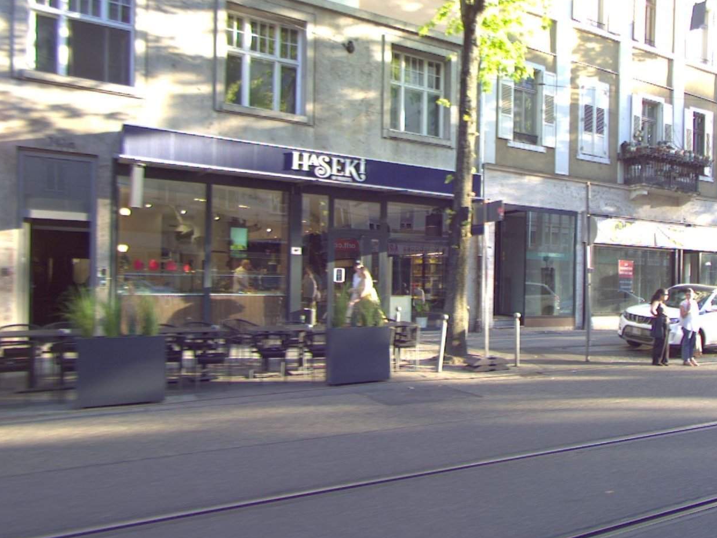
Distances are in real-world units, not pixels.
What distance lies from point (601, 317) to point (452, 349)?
914 centimetres

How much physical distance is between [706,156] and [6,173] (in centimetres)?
2166

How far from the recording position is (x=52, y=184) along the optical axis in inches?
460

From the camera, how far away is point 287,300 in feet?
45.0

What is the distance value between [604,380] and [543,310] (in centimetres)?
839

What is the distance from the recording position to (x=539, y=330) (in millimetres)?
15639

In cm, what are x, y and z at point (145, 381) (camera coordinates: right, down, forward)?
(-268, 136, 746)

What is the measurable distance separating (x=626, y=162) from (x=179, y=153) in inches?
559

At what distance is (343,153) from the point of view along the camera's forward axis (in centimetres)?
1299

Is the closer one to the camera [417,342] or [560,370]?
[560,370]

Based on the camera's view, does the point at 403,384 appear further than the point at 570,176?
No

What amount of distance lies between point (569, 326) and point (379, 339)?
9.86 metres

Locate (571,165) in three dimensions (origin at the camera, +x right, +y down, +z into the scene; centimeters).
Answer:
(664, -310, 1734)

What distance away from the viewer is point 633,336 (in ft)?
43.0

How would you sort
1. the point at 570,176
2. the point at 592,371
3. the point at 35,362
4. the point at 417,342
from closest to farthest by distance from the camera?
the point at 35,362 → the point at 592,371 → the point at 417,342 → the point at 570,176

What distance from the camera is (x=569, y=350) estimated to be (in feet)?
39.1

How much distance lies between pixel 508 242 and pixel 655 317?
28.2ft

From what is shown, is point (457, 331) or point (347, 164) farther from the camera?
point (347, 164)

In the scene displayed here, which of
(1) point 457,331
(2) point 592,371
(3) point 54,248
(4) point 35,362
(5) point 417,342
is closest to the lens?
(4) point 35,362

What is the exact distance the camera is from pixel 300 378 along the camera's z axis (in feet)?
28.9

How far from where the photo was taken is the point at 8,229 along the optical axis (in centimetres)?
1126

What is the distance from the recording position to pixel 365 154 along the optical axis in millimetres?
13153

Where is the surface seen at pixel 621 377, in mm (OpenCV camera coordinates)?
(4364, 1720, 9084)
